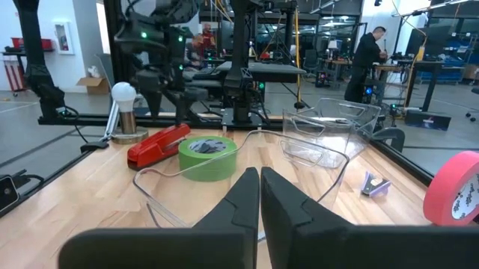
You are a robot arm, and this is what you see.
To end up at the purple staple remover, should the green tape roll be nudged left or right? Right.
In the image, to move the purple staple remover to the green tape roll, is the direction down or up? Up.
